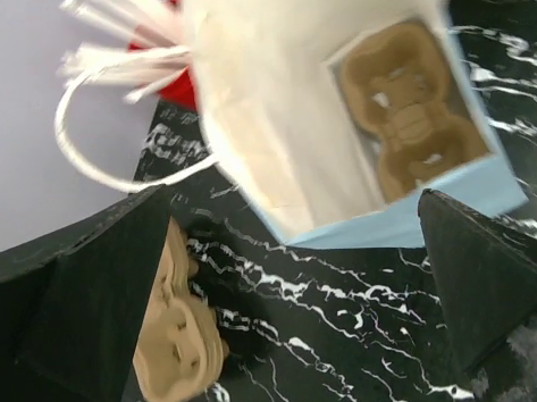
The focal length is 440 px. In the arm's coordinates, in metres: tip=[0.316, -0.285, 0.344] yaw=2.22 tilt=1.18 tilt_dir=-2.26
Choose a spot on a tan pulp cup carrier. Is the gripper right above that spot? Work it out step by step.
Tan pulp cup carrier: pixel (400, 65)
Going straight down, the gripper lands at: (373, 218)
Gap right in the image ~ -0.050 m, after correcting for the viewing angle (in raw pixels, the point is right of the landing spot)
Gap up in the image ~ 0.187 m
Image right, in the arm's axes = (cos(yaw), sin(yaw)) = (cos(2.22), sin(2.22)) = (-0.605, 0.797)
Image up, in the arm's axes = (-sin(yaw), cos(yaw)) = (-0.797, -0.605)
Move = gap right * image right + gap up * image up = -0.050 * (-0.605, 0.797) + 0.187 * (-0.797, -0.605) = (-0.119, -0.153) m
Target = tip + move = (0.316, -0.285) + (-0.119, -0.153) = (0.197, -0.438) m
Distance to move = sqrt((-0.119)**2 + (-0.153)**2) = 0.194 m
Lined up (within 0.02 m)? 0.194 >= 0.02, so no
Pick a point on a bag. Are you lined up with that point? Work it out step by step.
Bag: pixel (338, 103)
Going straight down, the gripper lands at: (373, 218)
Gap right in the image ~ -0.101 m
Gap up in the image ~ 0.135 m
Image right, in the arm's axes = (cos(yaw), sin(yaw)) = (cos(2.22), sin(2.22)) = (-0.605, 0.797)
Image up, in the arm's axes = (-sin(yaw), cos(yaw)) = (-0.797, -0.605)
Move = gap right * image right + gap up * image up = -0.101 * (-0.605, 0.797) + 0.135 * (-0.797, -0.605) = (-0.046, -0.162) m
Target = tip + move = (0.316, -0.285) + (-0.046, -0.162) = (0.270, -0.447) m
Distance to move = sqrt((-0.046)**2 + (-0.162)**2) = 0.168 m
Lined up (within 0.02 m)? 0.168 >= 0.02, so no
